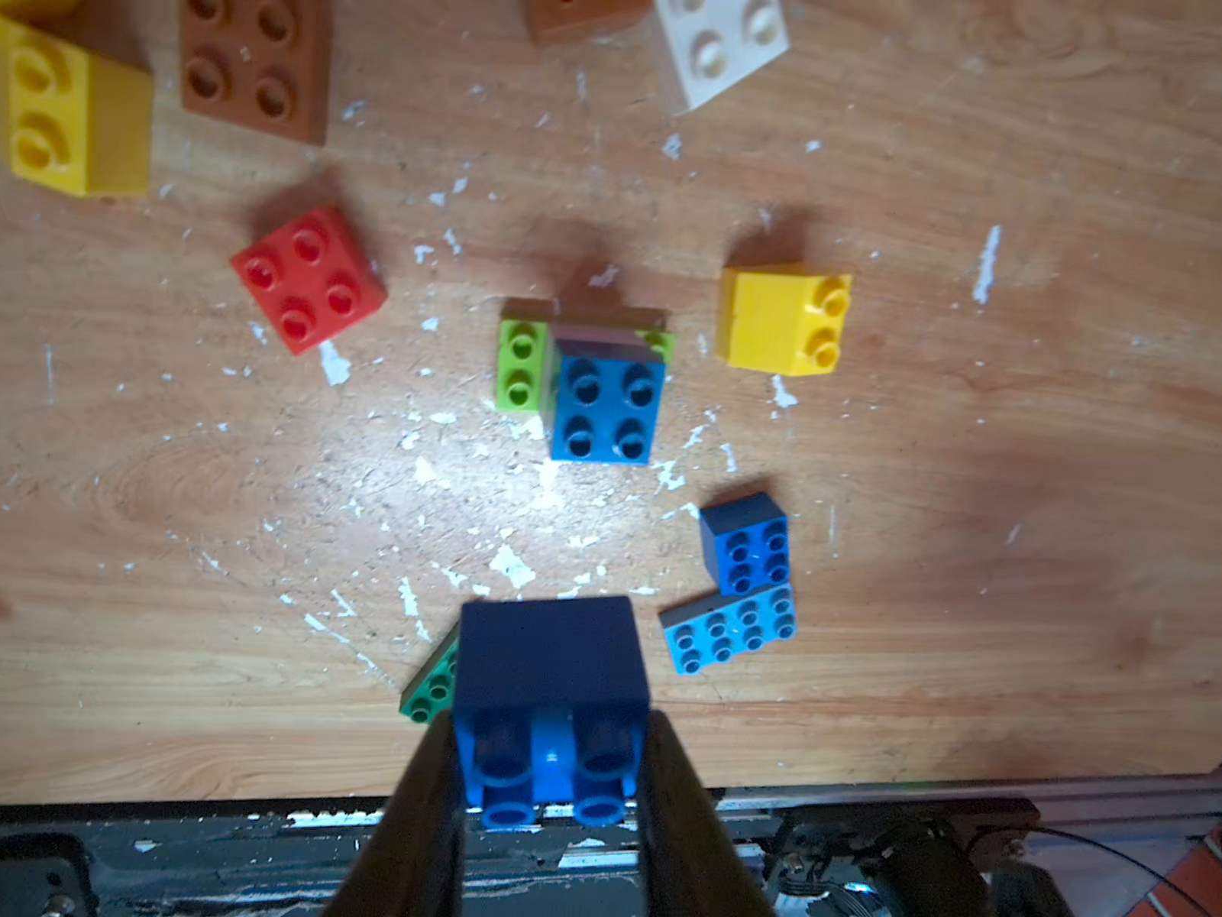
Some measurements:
[request] Tell me if the blue brick at (x=554, y=682) is wider than 1.9cm. (yes/no)
[reply] yes
[request] What's the distance from my viewpoint to the blue brick at (x=554, y=682)?
[reply] Approximately 8.3cm.
